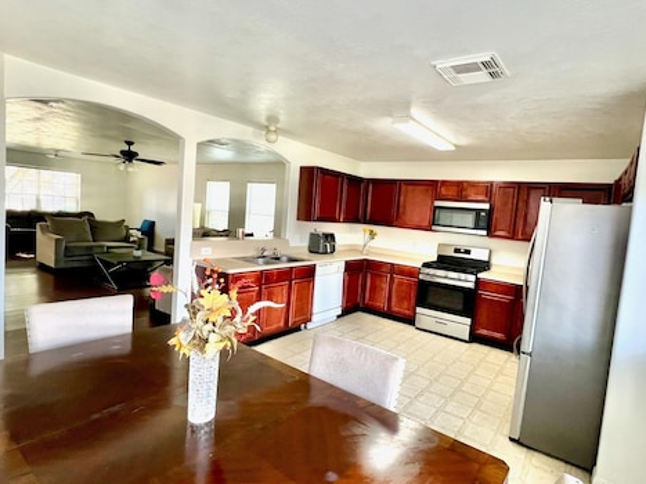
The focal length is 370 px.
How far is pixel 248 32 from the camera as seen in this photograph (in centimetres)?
183

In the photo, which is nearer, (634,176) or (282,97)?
(634,176)

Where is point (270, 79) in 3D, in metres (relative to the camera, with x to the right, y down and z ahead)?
(-0.33, -1.05, 2.45)

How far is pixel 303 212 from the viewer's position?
4.76 m

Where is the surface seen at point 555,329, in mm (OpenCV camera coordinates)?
(1506, 566, 2299)

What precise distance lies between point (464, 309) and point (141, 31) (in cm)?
401

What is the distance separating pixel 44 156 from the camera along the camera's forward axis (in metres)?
8.82

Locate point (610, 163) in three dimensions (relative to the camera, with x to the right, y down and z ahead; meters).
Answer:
(3.27, -0.89, 3.98)

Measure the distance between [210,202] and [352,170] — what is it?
4711mm

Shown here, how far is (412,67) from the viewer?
2032 mm

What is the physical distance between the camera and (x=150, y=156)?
787 centimetres

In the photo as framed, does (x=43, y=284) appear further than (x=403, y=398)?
Yes

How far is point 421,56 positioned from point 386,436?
176 centimetres

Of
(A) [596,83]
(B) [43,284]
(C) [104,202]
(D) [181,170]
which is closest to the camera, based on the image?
(A) [596,83]

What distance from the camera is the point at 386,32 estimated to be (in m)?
1.68

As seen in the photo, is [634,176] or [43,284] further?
[43,284]

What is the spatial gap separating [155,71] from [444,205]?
3.65 metres

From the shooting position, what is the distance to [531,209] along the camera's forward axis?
423 centimetres

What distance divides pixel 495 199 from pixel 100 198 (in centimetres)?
938

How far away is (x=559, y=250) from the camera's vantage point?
89.5 inches

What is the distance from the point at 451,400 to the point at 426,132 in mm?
2318

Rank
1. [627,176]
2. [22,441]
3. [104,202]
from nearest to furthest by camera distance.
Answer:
1. [22,441]
2. [627,176]
3. [104,202]

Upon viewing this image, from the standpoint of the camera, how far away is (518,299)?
4012 millimetres
